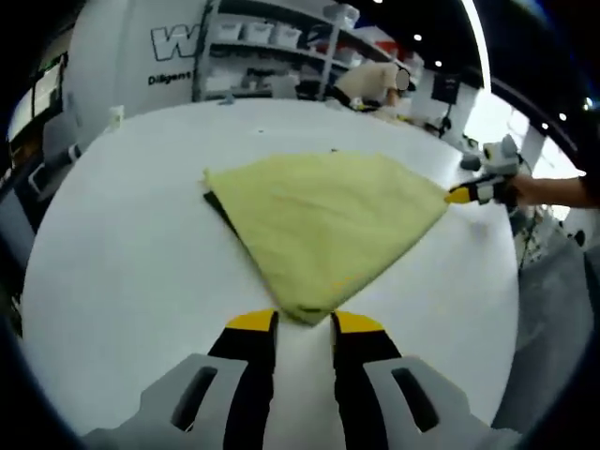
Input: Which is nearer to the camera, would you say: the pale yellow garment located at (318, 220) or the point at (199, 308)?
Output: point at (199, 308)
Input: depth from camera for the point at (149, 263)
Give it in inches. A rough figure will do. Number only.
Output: 5
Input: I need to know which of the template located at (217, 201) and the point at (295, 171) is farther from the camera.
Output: point at (295, 171)
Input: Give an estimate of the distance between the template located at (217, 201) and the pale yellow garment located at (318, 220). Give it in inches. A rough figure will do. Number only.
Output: 4
